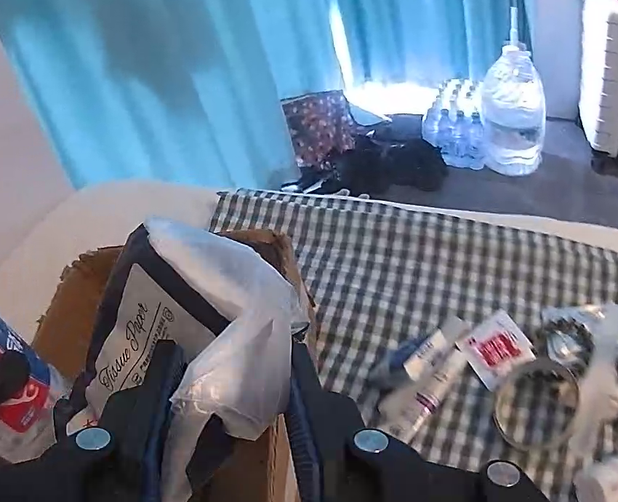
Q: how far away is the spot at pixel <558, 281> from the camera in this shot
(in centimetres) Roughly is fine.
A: Depth: 44 centimetres.
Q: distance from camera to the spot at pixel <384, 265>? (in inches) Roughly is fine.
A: I'd estimate 20 inches.
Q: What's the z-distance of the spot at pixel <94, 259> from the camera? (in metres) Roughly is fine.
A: Somewhere near 0.40 metres.
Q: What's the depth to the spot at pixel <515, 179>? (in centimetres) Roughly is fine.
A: 152 centimetres or so.
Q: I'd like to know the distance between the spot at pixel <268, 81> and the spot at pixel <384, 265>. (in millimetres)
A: ~1050 millimetres
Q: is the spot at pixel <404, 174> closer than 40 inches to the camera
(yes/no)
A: no
